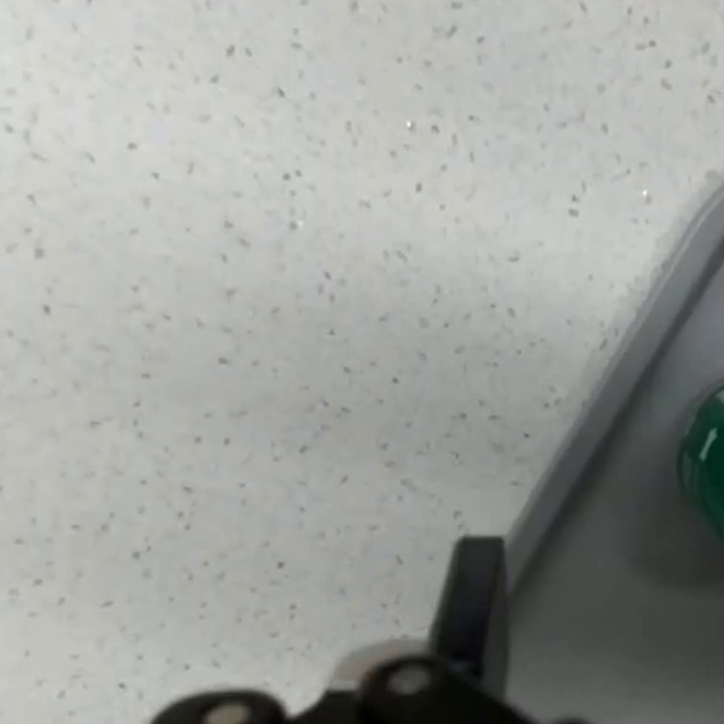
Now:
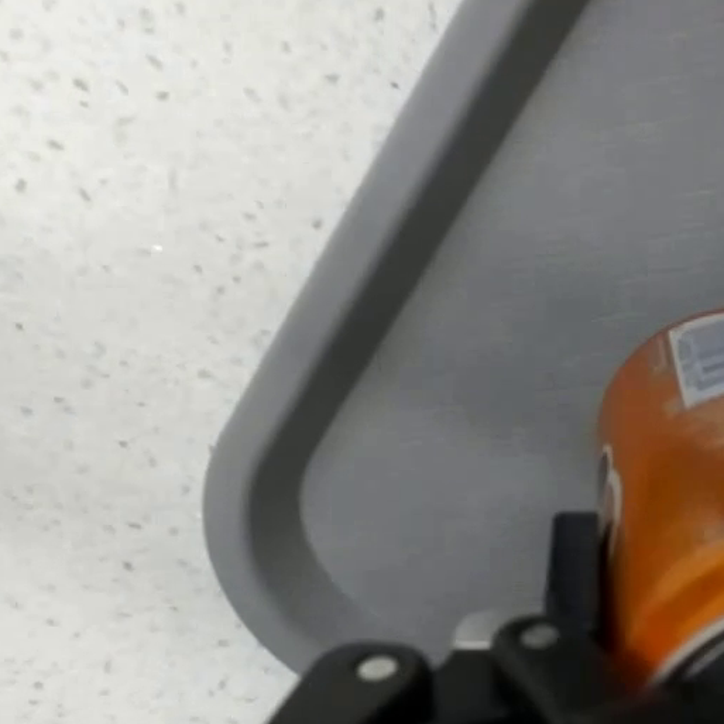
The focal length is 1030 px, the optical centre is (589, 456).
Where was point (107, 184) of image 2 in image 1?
out of view
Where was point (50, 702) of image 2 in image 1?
out of view
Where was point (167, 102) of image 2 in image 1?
out of view
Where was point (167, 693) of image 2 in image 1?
out of view
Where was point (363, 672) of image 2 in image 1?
on the gripper
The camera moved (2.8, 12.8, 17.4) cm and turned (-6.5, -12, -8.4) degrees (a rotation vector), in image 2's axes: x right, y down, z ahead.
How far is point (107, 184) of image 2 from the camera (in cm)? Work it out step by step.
Same point in image 1: out of view, so can't triangulate
Depth ≈ 23.5 cm
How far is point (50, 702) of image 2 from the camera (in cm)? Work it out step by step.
Same point in image 1: out of view, so can't triangulate
Depth ≈ 30.9 cm
